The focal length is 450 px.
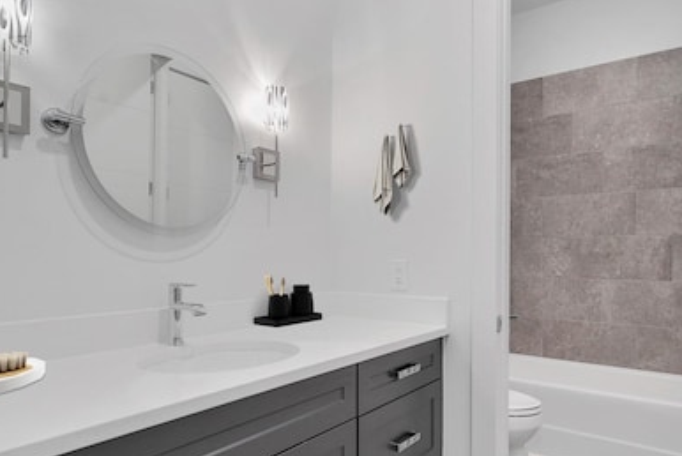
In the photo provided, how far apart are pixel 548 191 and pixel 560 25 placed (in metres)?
1.18

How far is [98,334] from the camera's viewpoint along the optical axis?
1.39m

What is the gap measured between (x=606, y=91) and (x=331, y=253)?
2.20 m

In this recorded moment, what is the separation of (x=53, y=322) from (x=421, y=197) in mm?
1165

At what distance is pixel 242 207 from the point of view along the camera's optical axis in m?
1.78

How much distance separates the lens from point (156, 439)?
0.86 m

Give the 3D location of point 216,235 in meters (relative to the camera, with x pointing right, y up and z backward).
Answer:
(-0.41, -0.03, -1.70)

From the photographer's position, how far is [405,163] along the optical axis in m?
1.70

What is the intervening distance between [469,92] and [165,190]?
1.07 meters

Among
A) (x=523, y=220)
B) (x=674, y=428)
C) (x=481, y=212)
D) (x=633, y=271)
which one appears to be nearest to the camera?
(x=481, y=212)

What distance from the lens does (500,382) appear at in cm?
146

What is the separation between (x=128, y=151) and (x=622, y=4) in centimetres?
301

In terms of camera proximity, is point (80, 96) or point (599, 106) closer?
point (80, 96)

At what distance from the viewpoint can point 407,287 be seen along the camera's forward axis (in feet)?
5.65

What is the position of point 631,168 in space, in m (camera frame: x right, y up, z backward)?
(1.89, 0.39, -2.59)

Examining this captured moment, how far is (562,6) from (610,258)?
5.96 ft

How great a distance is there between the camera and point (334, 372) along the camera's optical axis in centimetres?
119

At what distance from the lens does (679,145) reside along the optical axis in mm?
2399

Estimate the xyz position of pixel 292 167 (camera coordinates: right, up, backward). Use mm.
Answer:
(-173, 248, -1931)

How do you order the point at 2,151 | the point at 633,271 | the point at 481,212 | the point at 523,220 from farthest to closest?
1. the point at 523,220
2. the point at 633,271
3. the point at 481,212
4. the point at 2,151

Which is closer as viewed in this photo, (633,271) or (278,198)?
(278,198)

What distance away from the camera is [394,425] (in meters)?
1.37

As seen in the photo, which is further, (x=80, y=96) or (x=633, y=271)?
(x=633, y=271)
